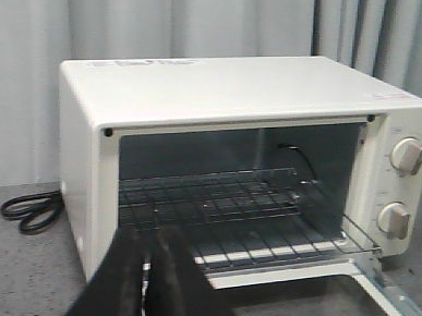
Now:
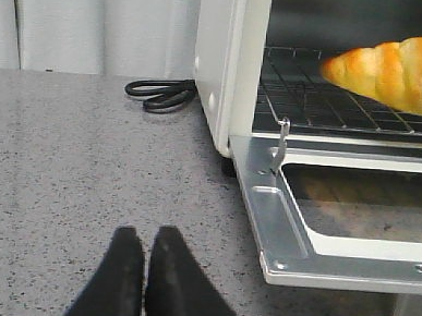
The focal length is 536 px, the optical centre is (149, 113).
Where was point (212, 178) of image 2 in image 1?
hidden
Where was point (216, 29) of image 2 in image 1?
[76, 179]
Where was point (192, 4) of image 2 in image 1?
[52, 119]
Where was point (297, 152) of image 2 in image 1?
hidden
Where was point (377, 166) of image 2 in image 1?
hidden
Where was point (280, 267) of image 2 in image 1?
out of view
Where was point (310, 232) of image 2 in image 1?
out of view
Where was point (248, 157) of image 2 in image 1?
hidden
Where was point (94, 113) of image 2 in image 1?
out of view
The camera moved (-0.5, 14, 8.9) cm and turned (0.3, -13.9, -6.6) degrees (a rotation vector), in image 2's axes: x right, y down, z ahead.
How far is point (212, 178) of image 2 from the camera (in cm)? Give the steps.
Match in image 1: hidden, so can't triangulate
Depth by eye: about 44.2 cm
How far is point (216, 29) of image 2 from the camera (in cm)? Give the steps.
Match in image 1: (76, 179)
Lens distortion: small
Corrected for the turn = (76, 179) rotated by (-0.3, 13.9, 6.6) degrees = (199, 180)
Disparity in y = 180 - 29 = 151 px
Pixels from centre = 180 - 113 = 67 px
Depth = (focal length * move down - pixels from centre * move ahead) / disparity = (536 * 14 - 67 * 8.9) / 151 = (7504 - 596.3) / 151 = 6907.7 / 151 = 45.7 cm
